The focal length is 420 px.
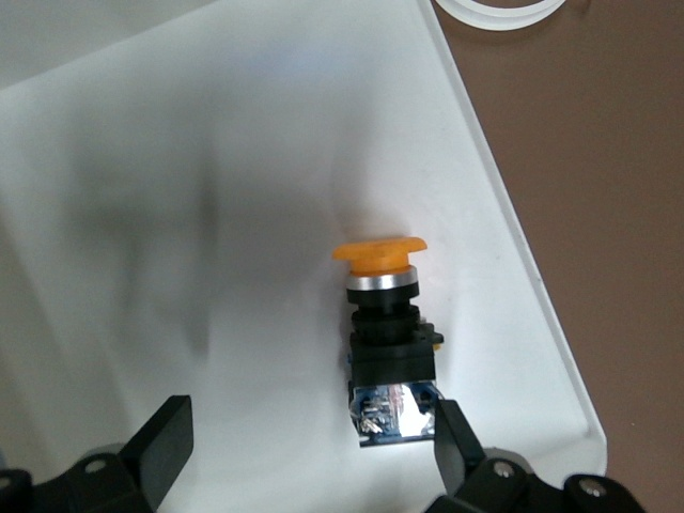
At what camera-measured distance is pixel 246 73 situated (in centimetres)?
18.5

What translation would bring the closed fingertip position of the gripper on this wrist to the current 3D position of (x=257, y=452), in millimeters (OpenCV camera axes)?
(-30, 32, 29)

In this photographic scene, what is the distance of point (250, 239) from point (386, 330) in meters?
0.07

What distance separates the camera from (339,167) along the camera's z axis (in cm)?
18.7

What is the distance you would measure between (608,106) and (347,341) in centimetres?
36.2

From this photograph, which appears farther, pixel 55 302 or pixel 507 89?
pixel 507 89

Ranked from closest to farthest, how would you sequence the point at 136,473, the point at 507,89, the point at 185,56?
the point at 136,473, the point at 185,56, the point at 507,89

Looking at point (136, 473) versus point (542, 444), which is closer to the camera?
point (136, 473)

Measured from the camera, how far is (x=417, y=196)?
0.19 meters

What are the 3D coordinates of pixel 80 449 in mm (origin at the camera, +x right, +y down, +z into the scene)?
(-124, 90, 193)

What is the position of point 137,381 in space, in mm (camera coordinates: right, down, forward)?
(-97, 57, 192)

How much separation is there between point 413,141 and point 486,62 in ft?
0.86

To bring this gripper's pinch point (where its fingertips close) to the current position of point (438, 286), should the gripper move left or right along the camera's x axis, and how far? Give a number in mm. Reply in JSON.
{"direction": "right", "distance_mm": 54}

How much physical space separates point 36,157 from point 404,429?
202 millimetres

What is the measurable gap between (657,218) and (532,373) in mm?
302

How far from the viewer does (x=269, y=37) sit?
184 mm

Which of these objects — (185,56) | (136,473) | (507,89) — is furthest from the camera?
(507,89)

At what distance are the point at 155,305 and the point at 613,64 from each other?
441mm

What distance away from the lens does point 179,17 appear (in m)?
0.18

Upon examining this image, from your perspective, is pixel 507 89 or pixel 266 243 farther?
pixel 507 89

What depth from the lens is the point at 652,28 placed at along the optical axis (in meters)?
0.38

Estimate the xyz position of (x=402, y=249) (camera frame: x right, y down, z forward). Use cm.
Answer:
(2.3, -0.3, 16.6)

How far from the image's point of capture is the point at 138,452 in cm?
11.4

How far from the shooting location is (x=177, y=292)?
19.0 cm

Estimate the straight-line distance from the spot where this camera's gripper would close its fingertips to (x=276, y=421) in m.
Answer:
0.04

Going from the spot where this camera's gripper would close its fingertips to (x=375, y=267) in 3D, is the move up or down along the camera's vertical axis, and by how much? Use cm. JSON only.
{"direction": "up", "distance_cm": 5.6}

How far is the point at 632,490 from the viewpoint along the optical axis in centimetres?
39.5
